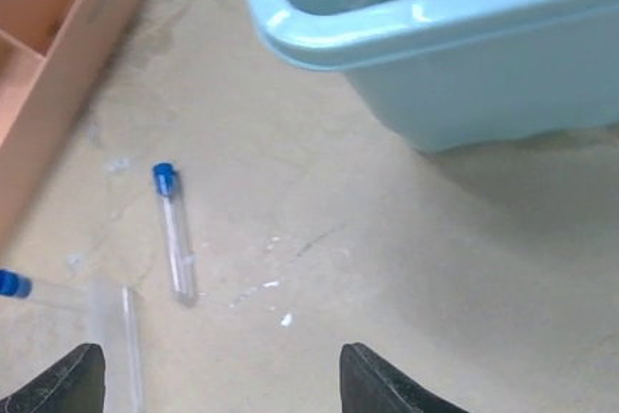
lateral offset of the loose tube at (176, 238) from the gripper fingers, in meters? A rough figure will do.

That's 0.03 meters left.

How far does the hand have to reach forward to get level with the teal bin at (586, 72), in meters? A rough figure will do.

Roughly 0.11 meters.

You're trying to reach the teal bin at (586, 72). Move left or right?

Pretty sure it's right.

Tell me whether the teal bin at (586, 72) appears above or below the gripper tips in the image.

The teal bin at (586, 72) appears above the gripper tips in the image.

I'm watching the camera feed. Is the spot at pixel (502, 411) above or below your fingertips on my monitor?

The spot at pixel (502, 411) appears below the fingertips in the camera image.

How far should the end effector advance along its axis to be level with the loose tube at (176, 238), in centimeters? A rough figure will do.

17 centimeters along the approach axis.

